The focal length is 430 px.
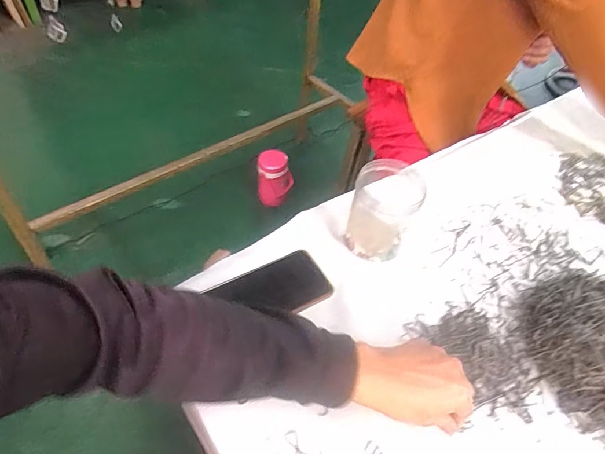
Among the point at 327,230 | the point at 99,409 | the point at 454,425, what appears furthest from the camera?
the point at 99,409

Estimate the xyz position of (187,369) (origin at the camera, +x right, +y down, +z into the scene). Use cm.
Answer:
(-8.8, 10.9, 32.9)

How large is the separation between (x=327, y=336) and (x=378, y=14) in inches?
32.27

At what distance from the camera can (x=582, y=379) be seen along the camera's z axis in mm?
454

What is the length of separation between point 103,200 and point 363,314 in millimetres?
974

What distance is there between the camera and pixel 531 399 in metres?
0.485

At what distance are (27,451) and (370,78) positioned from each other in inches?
48.62

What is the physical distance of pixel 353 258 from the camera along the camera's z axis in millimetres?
598

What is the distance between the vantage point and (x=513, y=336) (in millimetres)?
536

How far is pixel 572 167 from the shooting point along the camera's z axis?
76.8 cm

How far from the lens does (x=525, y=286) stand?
0.591 meters

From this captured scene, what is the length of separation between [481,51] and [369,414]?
0.748 metres

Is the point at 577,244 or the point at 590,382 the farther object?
the point at 577,244

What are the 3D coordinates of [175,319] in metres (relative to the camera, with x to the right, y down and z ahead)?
(-0.094, 0.068, 0.316)

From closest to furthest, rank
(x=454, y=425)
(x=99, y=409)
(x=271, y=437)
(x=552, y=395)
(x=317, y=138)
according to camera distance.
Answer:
(x=454, y=425) → (x=271, y=437) → (x=552, y=395) → (x=99, y=409) → (x=317, y=138)

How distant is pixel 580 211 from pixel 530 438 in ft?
1.338

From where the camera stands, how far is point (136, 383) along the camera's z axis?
0.321 m

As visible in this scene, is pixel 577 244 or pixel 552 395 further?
pixel 577 244

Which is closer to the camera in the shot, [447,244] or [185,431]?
[447,244]

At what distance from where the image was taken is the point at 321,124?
6.624 ft

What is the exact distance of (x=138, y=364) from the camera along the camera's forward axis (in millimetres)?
314

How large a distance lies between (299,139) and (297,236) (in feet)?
4.914

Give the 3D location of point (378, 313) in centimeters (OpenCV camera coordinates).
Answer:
(9.7, 11.0, 54.5)
